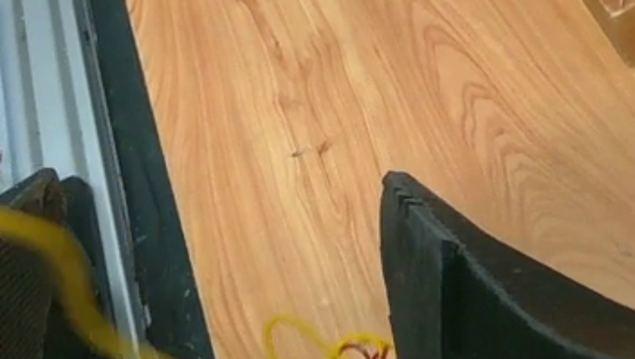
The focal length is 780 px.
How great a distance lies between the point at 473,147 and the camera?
0.380 metres

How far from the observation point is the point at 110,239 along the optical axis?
436 millimetres

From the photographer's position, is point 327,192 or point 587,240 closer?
point 587,240

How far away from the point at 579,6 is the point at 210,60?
0.207 metres

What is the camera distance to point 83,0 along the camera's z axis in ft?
1.758

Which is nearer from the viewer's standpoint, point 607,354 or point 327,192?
point 607,354

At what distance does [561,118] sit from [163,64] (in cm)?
23.6

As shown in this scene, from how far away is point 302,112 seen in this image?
1.381 ft

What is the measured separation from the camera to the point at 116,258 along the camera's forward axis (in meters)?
0.430

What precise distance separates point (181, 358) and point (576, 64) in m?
0.246

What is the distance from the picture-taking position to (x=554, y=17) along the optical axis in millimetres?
390

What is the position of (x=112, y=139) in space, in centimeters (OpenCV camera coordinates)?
(-12.7, -2.5, 47.3)

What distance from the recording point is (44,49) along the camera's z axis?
513mm

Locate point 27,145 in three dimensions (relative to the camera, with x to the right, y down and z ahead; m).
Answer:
(-0.185, -0.022, 0.481)

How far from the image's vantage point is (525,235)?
1.167 ft

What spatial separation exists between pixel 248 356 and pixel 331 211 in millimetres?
80

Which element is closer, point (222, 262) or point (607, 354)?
point (607, 354)

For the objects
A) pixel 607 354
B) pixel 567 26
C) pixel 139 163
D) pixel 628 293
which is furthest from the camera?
pixel 139 163

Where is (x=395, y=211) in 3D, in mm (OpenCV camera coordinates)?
(13, 5, 135)

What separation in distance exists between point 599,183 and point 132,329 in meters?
0.241

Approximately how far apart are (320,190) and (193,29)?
14.5 centimetres

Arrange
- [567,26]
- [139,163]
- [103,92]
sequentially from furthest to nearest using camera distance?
1. [103,92]
2. [139,163]
3. [567,26]

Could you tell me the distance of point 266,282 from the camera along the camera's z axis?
1.282 feet
